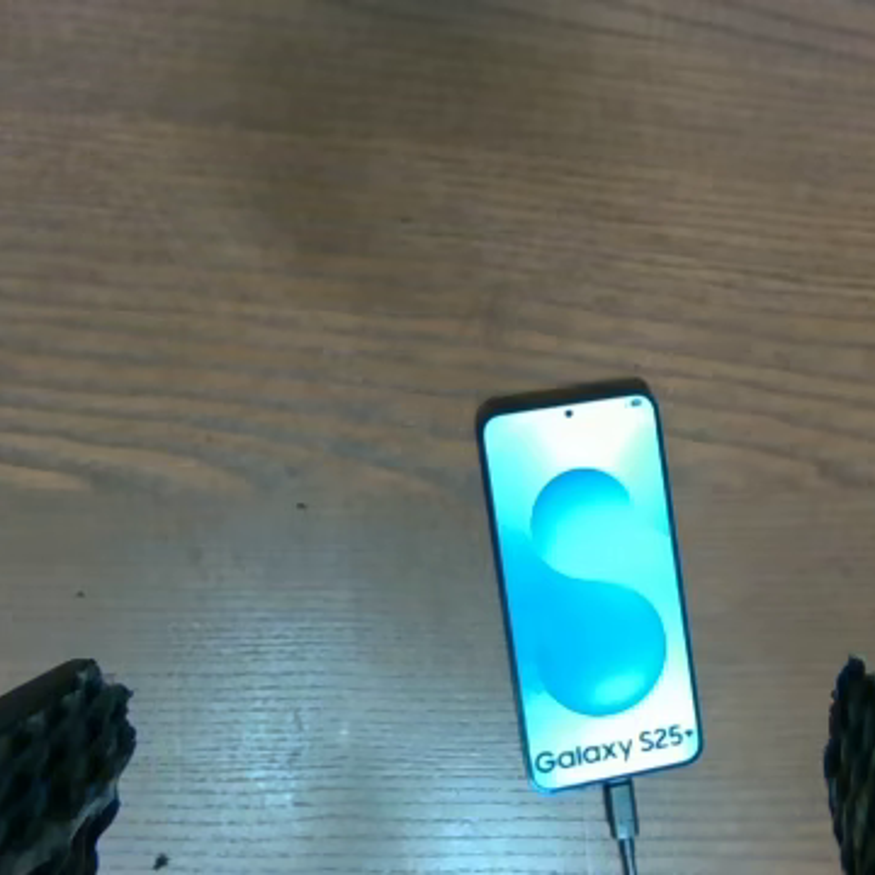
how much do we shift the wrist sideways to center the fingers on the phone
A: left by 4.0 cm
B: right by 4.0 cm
B
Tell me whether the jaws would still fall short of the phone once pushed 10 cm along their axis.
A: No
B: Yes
B
